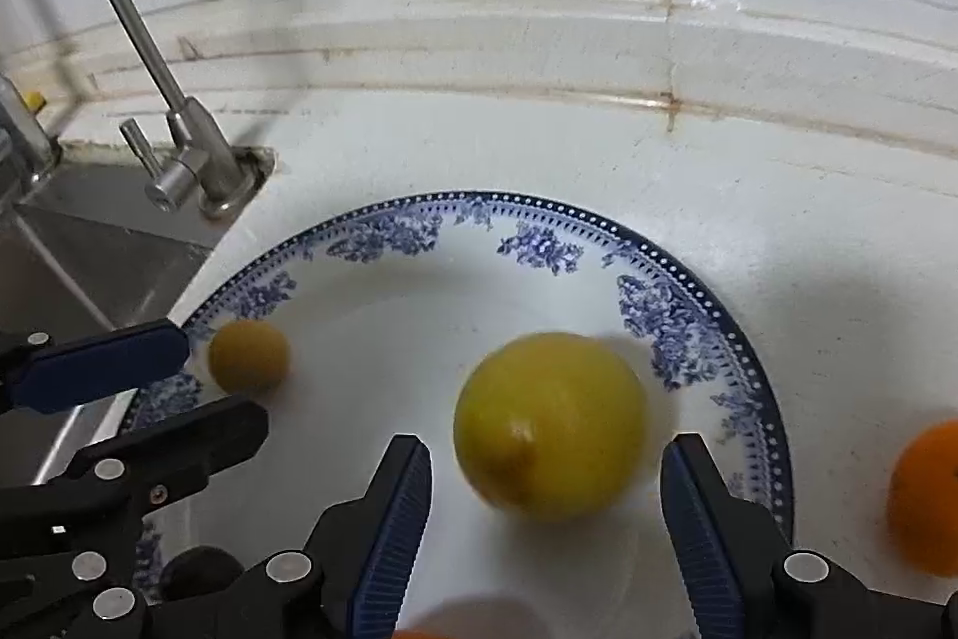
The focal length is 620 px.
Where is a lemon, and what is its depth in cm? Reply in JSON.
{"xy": [549, 419], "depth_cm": 13.1}
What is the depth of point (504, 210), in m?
0.220
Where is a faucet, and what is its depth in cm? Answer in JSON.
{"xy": [205, 167], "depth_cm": 27.4}
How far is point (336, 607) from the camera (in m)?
0.067
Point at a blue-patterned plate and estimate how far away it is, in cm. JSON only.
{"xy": [394, 297], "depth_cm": 21.2}
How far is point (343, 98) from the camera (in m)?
0.315
